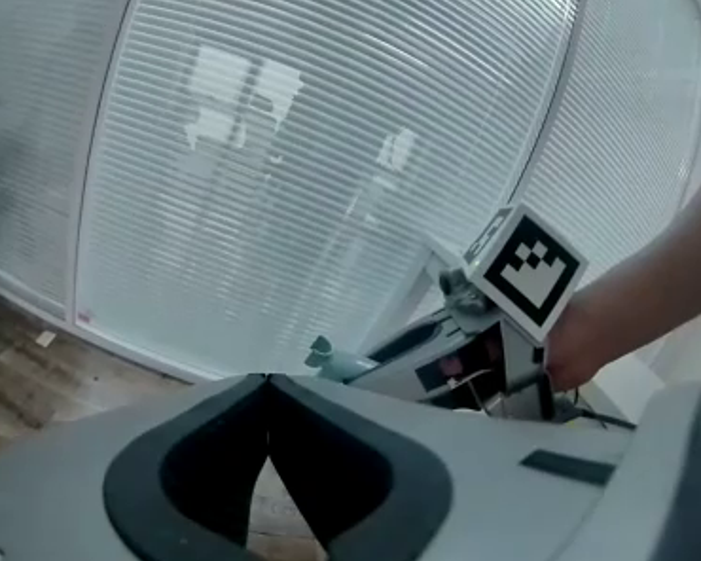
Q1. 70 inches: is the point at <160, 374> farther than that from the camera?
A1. No

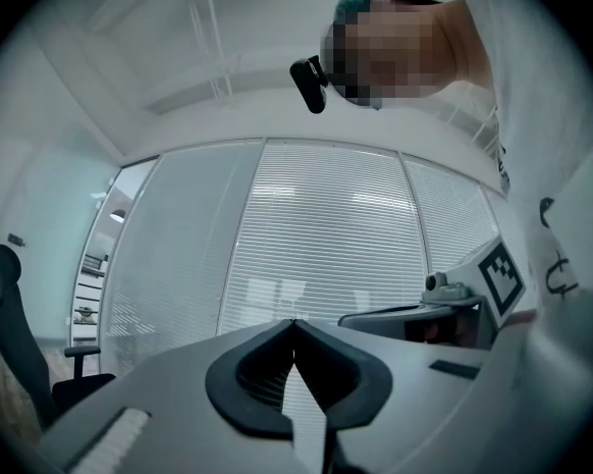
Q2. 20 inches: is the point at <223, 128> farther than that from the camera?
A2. Yes

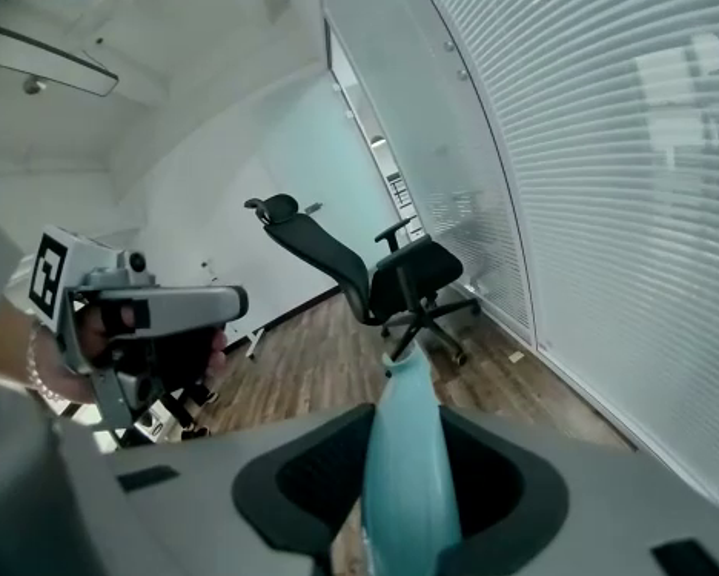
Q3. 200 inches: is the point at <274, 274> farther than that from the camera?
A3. No

